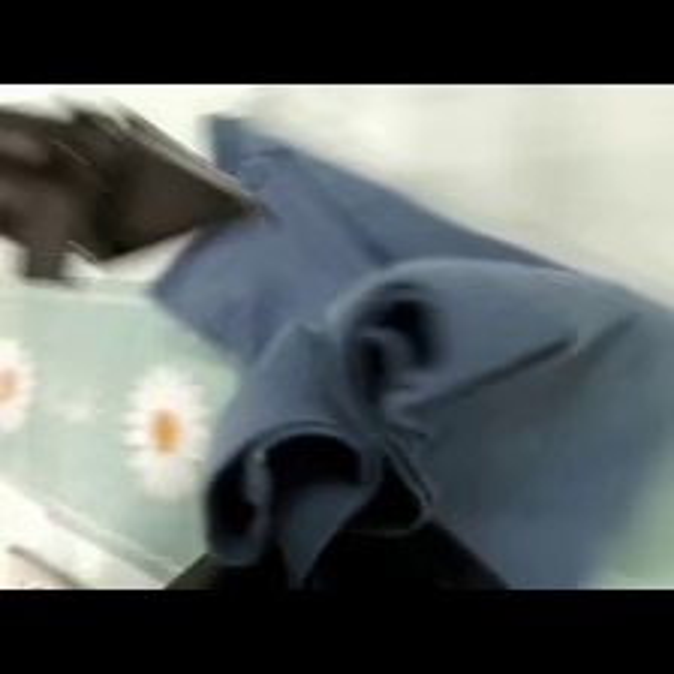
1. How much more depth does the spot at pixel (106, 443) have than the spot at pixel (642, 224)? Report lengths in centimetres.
Around 34.3 cm deeper.
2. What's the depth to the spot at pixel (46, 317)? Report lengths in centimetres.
Depth: 77.7 cm.
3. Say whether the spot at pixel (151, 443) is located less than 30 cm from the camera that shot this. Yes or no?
no
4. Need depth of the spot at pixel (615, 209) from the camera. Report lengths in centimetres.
35.5 cm from the camera.
